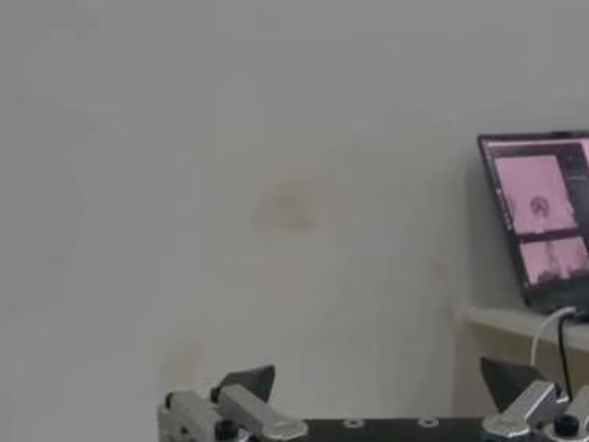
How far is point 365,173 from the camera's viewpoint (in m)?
0.706

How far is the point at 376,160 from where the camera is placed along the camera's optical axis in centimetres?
71.1

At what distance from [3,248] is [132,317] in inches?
6.08

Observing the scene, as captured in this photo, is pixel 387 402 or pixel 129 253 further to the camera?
pixel 387 402

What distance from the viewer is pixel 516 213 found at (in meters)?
0.697

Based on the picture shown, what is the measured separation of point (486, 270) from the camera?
0.741 m

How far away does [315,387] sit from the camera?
0.673 meters

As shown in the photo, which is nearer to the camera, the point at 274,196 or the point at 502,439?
the point at 502,439

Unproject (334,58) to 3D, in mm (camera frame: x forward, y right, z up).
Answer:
(706, 56, 217)

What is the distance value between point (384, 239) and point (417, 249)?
2.08 inches

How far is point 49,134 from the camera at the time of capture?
0.622 m

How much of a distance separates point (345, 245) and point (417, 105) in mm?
227

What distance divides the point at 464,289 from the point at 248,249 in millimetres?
320

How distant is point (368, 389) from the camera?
0.689 metres

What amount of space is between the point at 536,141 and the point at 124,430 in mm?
686

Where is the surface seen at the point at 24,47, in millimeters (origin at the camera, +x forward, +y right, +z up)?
(622, -298, 191)

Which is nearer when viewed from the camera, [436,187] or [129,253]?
[129,253]

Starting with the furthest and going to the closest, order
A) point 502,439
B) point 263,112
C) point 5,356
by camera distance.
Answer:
point 263,112, point 5,356, point 502,439

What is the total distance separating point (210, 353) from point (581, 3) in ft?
2.591

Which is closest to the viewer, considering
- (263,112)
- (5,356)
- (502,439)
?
(502,439)

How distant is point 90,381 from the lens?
614mm

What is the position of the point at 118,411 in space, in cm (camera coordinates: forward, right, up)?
(61.8, -20.5, -22.3)

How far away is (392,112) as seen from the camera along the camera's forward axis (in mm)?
721
